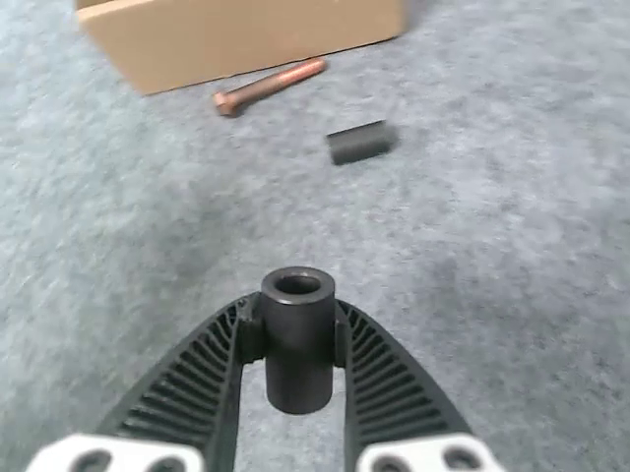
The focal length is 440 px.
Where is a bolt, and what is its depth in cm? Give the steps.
Position in the image: (228, 102)
Edge pixels: (216, 106), (325, 68)
Size in the image = sqrt((325 - 216)^2 + (106 - 68)^2) = 115 px
Actual size ≈ 7.3 cm
Distance = focal length * actual size / size in the image = 440 * 7.3 / 115 = 27.9 cm
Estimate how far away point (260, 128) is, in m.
0.280
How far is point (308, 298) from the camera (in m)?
0.114
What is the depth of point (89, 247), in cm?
27.0
